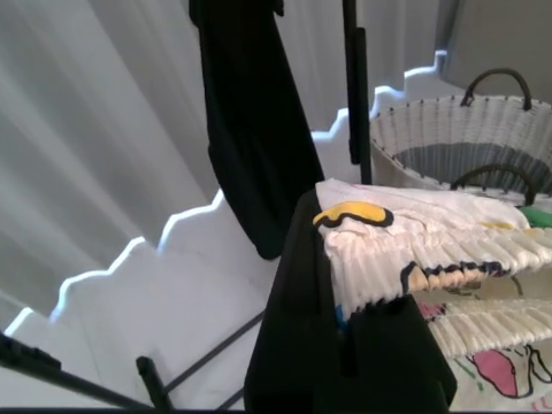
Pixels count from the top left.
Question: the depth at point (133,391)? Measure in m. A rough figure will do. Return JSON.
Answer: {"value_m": 1.03}

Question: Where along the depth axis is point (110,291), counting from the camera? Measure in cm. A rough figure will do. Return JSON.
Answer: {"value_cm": 124}

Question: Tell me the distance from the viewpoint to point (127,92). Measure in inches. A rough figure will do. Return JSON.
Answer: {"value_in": 40}

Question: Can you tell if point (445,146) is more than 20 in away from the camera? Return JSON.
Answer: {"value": true}

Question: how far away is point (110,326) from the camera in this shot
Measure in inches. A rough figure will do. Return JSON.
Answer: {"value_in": 46}

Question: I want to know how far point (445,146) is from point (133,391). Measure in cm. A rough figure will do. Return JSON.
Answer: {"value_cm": 107}

